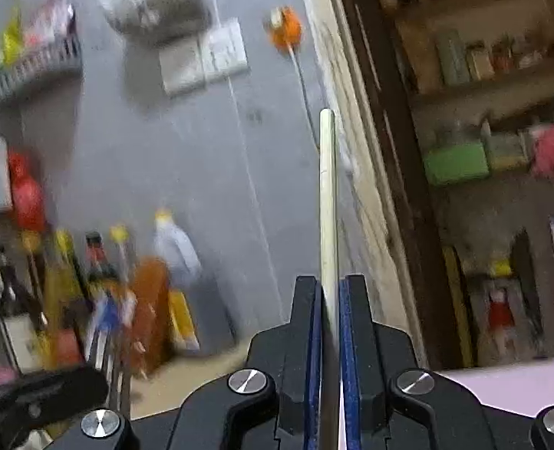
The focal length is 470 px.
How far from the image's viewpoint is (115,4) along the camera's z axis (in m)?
0.75

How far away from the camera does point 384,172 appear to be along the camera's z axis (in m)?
0.76

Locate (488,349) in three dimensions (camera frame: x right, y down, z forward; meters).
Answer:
(0.763, 0.481, 1.577)

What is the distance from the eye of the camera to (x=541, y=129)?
5.251 ft

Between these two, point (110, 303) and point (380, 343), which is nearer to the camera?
point (380, 343)

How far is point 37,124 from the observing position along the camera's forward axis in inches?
39.22

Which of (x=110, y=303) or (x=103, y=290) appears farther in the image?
(x=103, y=290)

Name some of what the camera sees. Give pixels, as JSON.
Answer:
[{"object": "pale chopstick", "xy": [326, 193]}]

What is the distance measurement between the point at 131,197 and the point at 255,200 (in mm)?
270

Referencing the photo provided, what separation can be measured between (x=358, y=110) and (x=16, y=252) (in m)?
0.73

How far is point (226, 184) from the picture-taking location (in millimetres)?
812

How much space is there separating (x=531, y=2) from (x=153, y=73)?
1.72m

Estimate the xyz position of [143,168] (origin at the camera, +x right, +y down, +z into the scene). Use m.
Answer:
(-0.258, -0.104, 0.879)

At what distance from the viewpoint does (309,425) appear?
78mm

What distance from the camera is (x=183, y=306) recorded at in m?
0.75

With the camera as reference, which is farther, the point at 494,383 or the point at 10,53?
the point at 10,53

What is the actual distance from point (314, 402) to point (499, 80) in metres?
2.00

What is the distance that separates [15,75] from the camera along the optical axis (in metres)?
0.85
